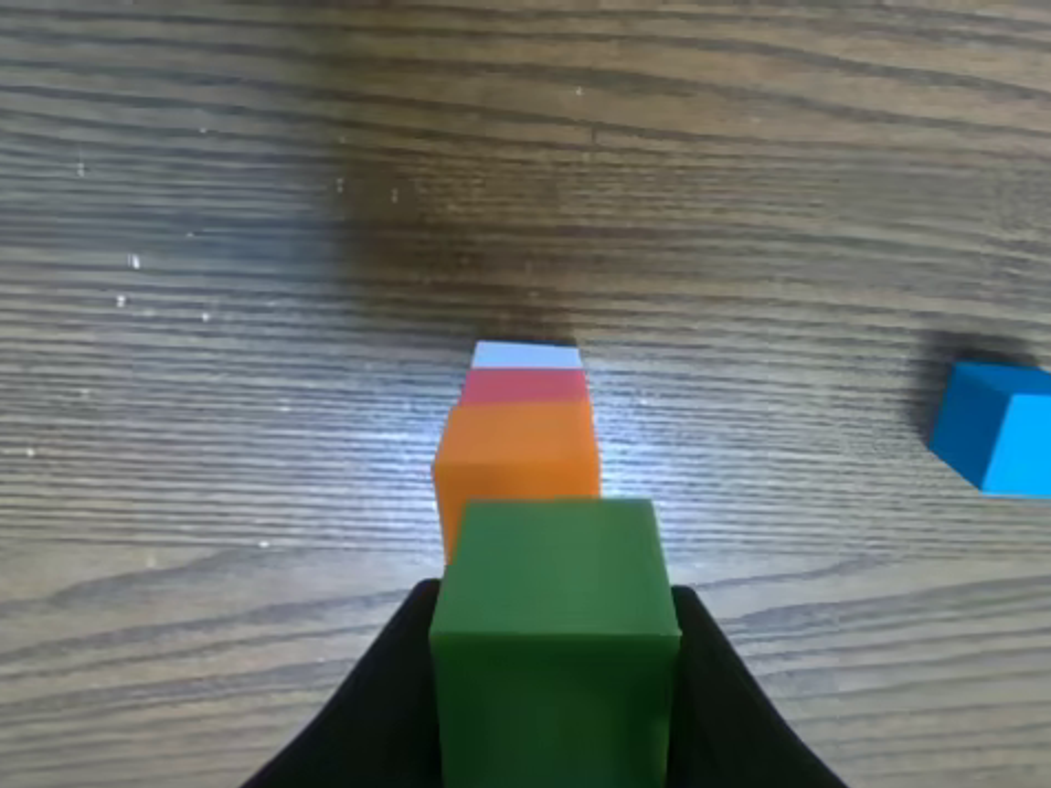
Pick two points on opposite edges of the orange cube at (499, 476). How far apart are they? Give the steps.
True size ~ 2.7 cm
Edges: (436, 486), (598, 461)
Apparent size = sqrt((598 - 436)**2 + (486 - 461)**2) = 164 px
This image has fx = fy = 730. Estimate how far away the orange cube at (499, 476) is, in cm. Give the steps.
Distance = focal length * true size / apparent size = 730 * 2.7 / 164 = 12.0 cm
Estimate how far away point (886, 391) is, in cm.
19.3
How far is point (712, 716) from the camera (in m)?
0.071
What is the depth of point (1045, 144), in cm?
17.4
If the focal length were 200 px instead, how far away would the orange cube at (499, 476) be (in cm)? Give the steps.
Distance = focal length * true size / apparent size = 200 * 2.7 / 164 = 3.3 cm
